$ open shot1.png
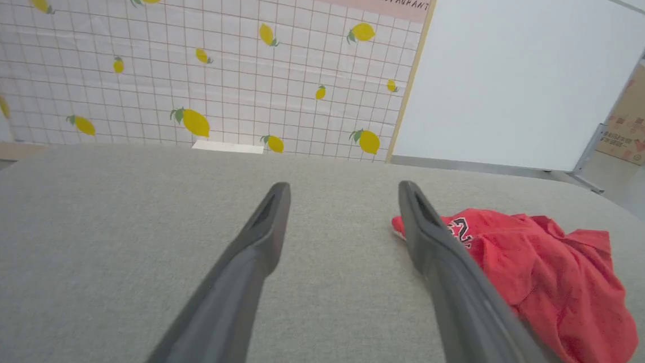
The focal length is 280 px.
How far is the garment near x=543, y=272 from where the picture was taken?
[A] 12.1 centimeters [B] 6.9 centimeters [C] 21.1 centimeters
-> C
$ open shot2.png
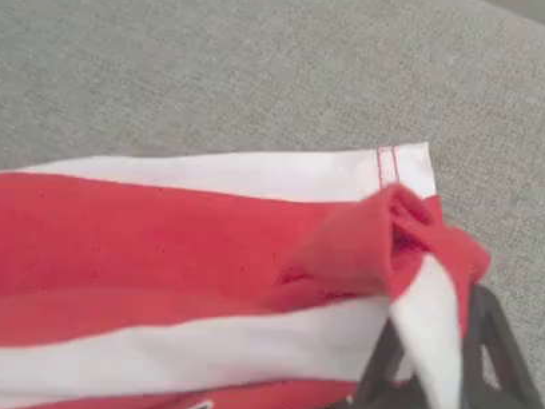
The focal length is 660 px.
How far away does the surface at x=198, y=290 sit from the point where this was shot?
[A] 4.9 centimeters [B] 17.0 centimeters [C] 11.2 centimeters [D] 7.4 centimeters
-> B
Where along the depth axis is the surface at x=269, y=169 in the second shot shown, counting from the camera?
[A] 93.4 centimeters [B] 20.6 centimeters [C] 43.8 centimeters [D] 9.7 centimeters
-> B
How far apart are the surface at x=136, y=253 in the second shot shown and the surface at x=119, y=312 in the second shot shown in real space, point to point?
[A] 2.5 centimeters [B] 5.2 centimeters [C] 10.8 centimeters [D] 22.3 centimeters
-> A
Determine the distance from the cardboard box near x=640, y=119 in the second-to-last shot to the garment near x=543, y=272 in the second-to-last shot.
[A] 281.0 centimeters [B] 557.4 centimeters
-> A
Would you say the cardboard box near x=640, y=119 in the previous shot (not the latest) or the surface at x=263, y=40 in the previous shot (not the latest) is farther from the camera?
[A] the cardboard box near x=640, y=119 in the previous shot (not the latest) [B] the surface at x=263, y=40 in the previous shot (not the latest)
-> A
